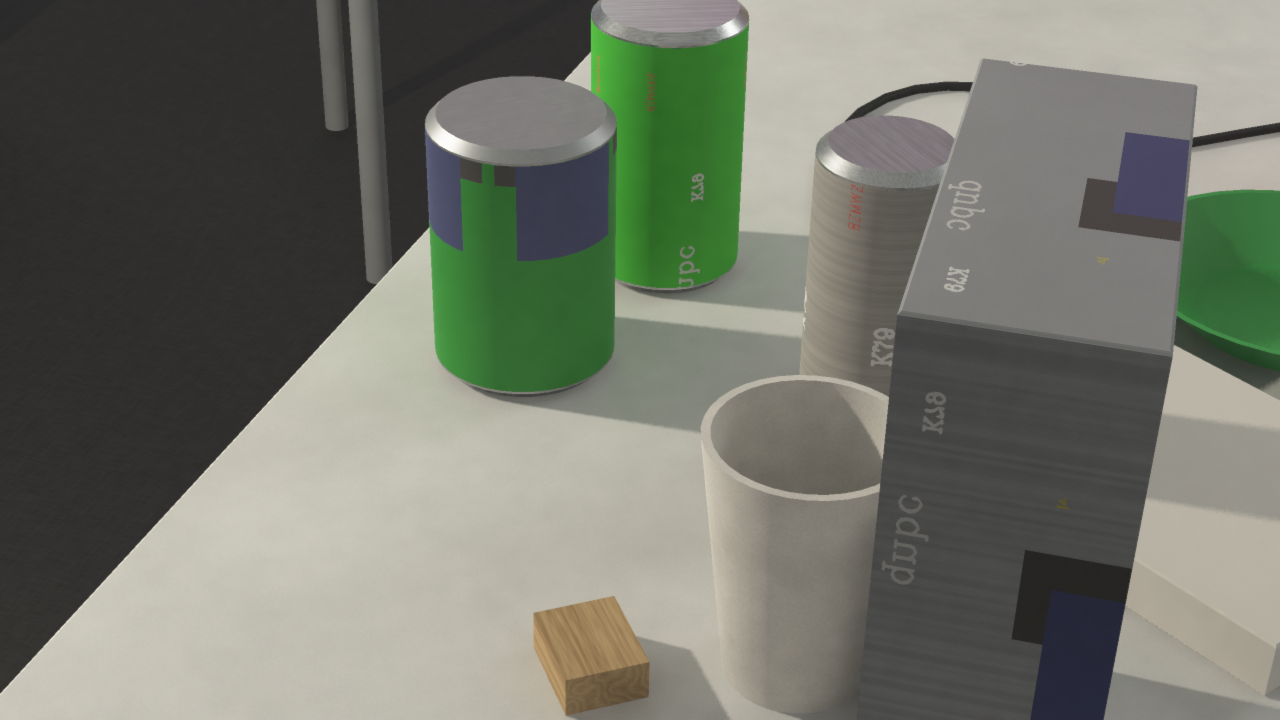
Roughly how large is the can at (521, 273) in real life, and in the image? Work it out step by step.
Real span ≈ 12.7 cm
Endpoints: (521, 76), (521, 396)
Span in the image = 396 - 76 = 320 px
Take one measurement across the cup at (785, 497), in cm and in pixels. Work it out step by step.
Real span ≈ 10.8 cm
Endpoints: (765, 707), (798, 375)
Span in the image = √((798 - 765)² + (707 - 375)²) = 334 px
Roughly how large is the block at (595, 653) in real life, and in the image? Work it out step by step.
Real span ≈ 3.2 cm
Endpoints: (543, 665), (639, 644)
Span in the image = √((639 - 543)² + (665 - 644)²) = 98 px
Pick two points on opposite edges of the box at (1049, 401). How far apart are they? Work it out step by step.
Real span ≈ 6.0 cm
Endpoints: (890, 385), (1161, 413)
Span in the image = √((1161 - 890)² + (413 - 385)²) = 272 px
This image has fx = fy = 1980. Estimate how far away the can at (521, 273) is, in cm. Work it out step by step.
Depth = focal length × real span / span in the image = 1980 × 12.7 / 320 = 78.6 cm
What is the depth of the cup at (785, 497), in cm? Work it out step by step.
Depth = focal length × real span / span in the image = 1980 × 10.8 / 334 = 64.0 cm
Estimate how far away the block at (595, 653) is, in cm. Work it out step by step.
Depth = focal length × real span / span in the image = 1980 × 3.2 / 98 = 64.7 cm
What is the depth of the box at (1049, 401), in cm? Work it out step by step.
Depth = focal length × real span / span in the image = 1980 × 6.0 / 272 = 43.7 cm
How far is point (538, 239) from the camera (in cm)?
75.0
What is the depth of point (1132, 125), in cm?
52.3
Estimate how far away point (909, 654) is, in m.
0.49
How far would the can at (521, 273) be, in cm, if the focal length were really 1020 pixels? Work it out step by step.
Depth = focal length × real span / span in the image = 1020 × 12.7 / 320 = 40.5 cm
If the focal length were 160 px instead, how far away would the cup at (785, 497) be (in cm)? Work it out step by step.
Depth = focal length × real span / span in the image = 160 × 10.8 / 334 = 5.2 cm
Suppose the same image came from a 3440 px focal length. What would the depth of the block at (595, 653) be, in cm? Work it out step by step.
Depth = focal length × real span / span in the image = 3440 × 3.2 / 98 = 112.3 cm
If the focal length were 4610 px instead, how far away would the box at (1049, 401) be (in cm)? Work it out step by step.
Depth = focal length × real span / span in the image = 4610 × 6.0 / 272 = 101.7 cm
